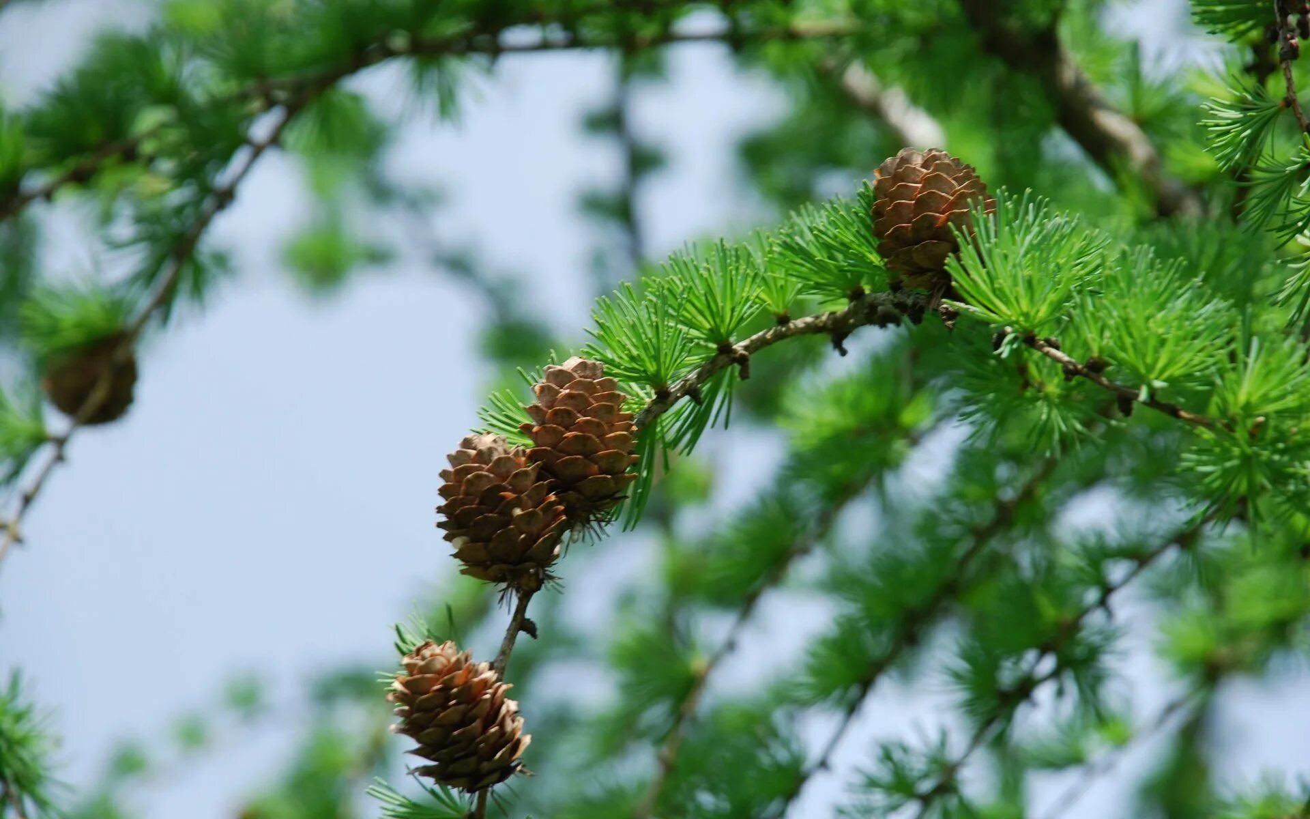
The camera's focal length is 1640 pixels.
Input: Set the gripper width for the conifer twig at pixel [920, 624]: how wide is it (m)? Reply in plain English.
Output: In reality, the conifer twig at pixel [920, 624] is 0.006 m wide.
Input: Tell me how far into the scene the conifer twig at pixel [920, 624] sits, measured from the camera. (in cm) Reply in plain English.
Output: The range from the camera to the conifer twig at pixel [920, 624] is 41.6 cm.
